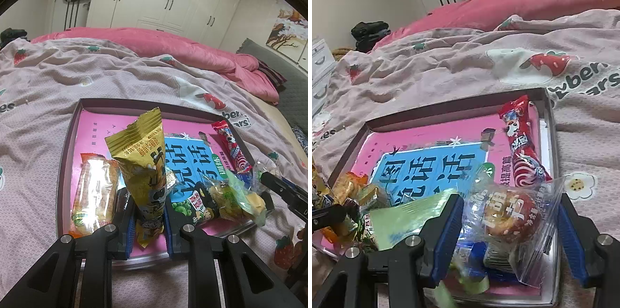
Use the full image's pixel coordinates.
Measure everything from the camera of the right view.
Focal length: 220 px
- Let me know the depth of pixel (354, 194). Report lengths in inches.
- about 9.5 in
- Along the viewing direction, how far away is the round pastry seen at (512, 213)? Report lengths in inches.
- about 4.0 in
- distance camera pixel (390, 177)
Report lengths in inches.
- about 10.5 in
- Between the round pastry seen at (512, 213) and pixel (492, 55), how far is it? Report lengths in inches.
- about 12.2 in
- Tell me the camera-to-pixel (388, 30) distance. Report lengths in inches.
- about 74.9 in
